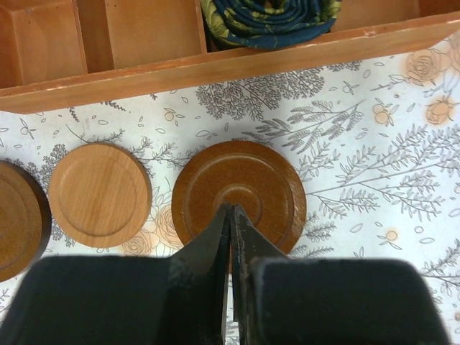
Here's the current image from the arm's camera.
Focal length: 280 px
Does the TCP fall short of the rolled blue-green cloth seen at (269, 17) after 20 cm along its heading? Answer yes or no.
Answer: No.
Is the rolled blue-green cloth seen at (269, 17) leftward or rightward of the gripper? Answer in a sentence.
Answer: Relative to the end effector, the rolled blue-green cloth seen at (269, 17) falls on the right.
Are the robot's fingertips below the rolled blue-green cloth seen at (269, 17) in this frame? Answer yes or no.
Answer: Yes.
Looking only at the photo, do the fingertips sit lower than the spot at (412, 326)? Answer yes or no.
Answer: No.
